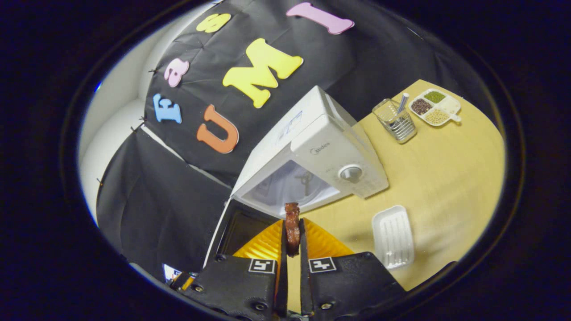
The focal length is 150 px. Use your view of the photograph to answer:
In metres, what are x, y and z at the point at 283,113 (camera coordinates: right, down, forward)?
(-0.022, -0.300, 0.700)

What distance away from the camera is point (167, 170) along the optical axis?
79.0 cm

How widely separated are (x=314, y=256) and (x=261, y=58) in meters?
0.78

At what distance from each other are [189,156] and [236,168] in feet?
1.18

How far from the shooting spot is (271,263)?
0.203 feet

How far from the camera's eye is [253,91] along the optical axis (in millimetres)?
636

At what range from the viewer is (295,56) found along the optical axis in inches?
18.40

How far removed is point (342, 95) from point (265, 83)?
380mm

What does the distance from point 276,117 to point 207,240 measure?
1.24 metres

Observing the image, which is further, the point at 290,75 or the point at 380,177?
the point at 290,75

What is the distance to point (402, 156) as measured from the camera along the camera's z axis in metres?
0.29

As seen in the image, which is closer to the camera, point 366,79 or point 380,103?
point 380,103

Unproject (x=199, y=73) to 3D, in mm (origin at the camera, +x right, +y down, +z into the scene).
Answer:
(-524, -605, 551)

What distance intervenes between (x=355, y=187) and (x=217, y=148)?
0.83 metres

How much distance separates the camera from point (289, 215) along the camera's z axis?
0.424 ft

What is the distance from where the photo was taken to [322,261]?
0.06 meters

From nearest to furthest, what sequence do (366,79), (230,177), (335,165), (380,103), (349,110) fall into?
(335,165), (380,103), (366,79), (349,110), (230,177)

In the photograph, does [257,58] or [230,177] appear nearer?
[257,58]

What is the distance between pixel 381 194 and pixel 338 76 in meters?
0.57

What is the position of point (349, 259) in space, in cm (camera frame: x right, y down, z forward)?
(3.7, 6.5, 6.1)

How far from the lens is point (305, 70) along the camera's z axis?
51.4 centimetres

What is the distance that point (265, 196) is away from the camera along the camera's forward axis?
19.21 inches

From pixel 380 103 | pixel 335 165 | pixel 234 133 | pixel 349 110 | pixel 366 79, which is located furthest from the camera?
pixel 234 133
